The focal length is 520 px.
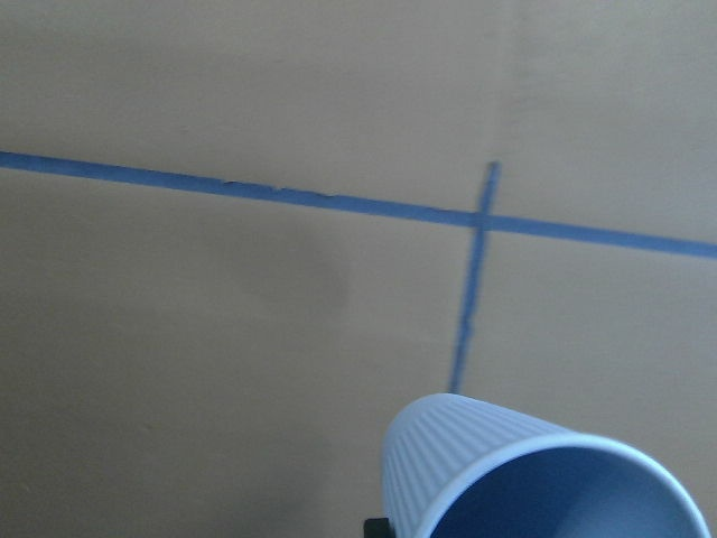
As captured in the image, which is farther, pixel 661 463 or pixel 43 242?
pixel 661 463

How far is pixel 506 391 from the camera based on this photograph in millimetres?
344

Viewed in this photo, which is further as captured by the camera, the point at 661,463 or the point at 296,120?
the point at 661,463

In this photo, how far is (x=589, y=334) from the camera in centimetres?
34.4

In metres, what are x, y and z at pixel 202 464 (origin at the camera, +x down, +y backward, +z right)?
(0.124, -0.337, -0.101)

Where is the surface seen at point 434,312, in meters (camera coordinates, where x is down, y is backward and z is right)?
(0.026, -0.338, 0.049)

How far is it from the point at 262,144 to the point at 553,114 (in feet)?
0.611

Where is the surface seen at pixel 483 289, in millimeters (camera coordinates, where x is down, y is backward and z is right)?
(11, -339, 81)

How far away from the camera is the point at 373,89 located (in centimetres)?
32.7

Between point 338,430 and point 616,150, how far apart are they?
256mm

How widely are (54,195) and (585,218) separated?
0.336 metres

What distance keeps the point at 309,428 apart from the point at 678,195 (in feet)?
0.937

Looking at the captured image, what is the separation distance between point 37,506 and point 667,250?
0.442 metres

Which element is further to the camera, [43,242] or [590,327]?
[590,327]

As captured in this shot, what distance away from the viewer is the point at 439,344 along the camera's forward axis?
1.115 ft

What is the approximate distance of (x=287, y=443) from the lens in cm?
33.9

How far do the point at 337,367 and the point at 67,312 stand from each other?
6.81 inches

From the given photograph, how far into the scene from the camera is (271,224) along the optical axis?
1.082ft

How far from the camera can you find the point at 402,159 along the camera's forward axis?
33.1 cm

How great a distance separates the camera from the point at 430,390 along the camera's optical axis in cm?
34.2

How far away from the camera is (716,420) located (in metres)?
0.353
